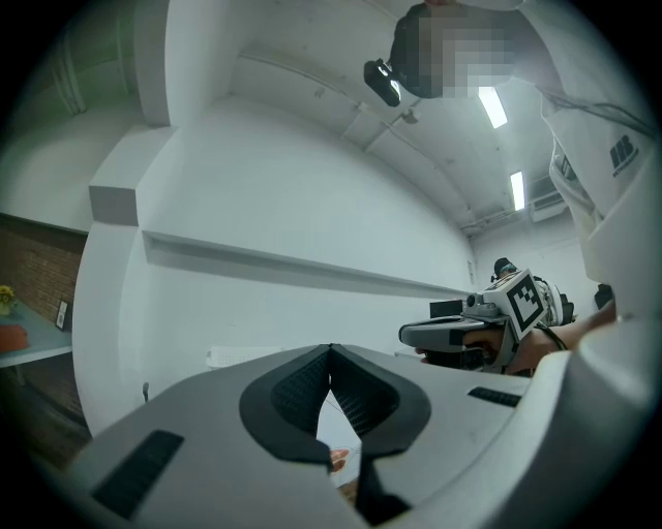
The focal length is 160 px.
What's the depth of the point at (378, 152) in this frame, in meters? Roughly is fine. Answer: Estimated at 1.90 m.
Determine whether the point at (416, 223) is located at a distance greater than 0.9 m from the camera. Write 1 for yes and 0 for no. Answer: 1
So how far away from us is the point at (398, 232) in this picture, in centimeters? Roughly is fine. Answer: It's 168 cm away.
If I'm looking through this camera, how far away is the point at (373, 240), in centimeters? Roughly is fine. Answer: The point at (373, 240) sits about 143 cm away.
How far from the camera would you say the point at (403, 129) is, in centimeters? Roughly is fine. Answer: 163 cm, roughly.
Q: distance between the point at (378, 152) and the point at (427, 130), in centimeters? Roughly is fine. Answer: Around 80 cm, point to point.
